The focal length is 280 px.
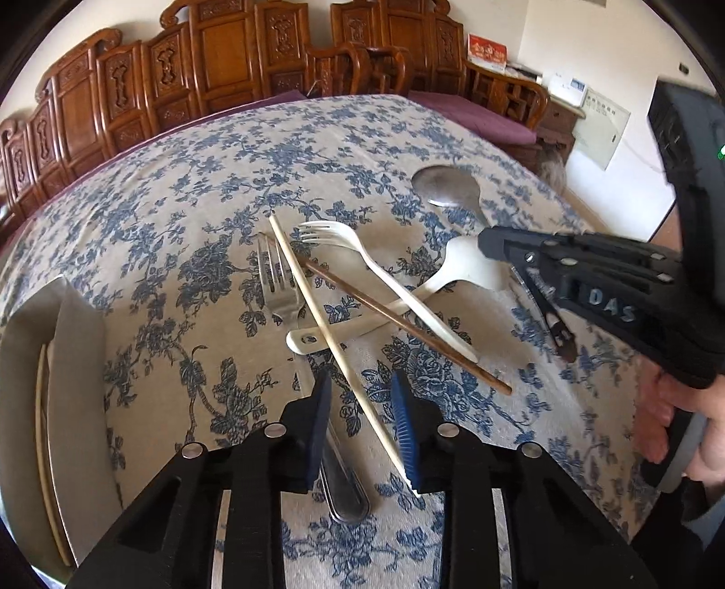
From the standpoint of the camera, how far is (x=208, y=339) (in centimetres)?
15.3

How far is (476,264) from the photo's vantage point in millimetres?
172

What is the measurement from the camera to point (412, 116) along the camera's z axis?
16.37 inches

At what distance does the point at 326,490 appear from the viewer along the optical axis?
112 millimetres

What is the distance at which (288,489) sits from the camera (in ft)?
0.21

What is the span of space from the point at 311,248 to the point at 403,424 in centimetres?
14.9

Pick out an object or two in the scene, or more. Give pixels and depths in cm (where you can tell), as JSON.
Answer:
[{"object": "brown chopstick", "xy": [408, 325], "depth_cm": 16.1}, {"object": "white spoon", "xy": [462, 267], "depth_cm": 17.2}, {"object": "pale chopstick", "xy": [322, 323], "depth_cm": 14.9}, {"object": "steel fork", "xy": [281, 289], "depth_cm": 17.7}, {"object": "white plastic fork", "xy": [363, 258]}, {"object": "grey organizer tray", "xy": [77, 363]}]

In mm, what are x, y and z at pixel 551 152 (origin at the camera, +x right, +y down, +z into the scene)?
(1057, -871, 1108)

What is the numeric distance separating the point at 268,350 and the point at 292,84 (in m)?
1.19

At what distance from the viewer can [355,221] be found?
0.722 ft

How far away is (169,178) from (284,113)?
25.0cm

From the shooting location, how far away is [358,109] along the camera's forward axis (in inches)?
16.38

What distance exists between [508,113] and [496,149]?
0.94 m

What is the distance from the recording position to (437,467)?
0.07 m

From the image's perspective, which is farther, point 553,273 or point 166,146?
point 166,146

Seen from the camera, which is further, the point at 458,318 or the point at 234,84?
the point at 234,84

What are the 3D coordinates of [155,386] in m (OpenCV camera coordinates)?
(-0.127, 0.048, 0.132)

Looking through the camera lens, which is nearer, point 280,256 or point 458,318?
point 458,318
